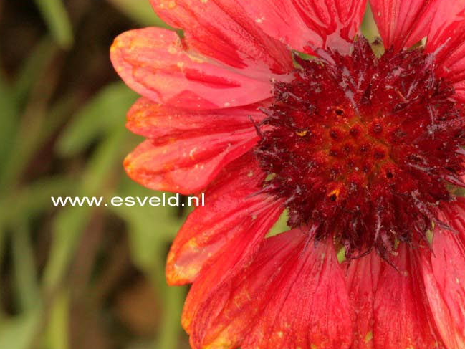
<question>Width across the flower disc florets located at (363, 147), please. A rough figure will do.</question>
<answer>About 0.03 m.</answer>
<question>How far off is the red gaillardia flower located at (379, 140) from whoever took this picture? A rough figure will do.</question>
<answer>About 0.21 m.</answer>
